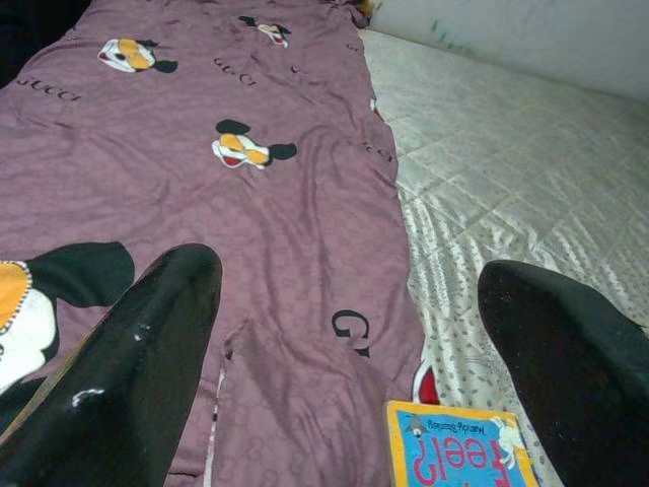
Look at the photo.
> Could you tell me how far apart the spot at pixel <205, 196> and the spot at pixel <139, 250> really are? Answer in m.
0.120
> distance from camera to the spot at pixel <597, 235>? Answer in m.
0.762
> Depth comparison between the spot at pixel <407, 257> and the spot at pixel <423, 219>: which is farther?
spot at pixel <423, 219>
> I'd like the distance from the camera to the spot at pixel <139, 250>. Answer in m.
0.462
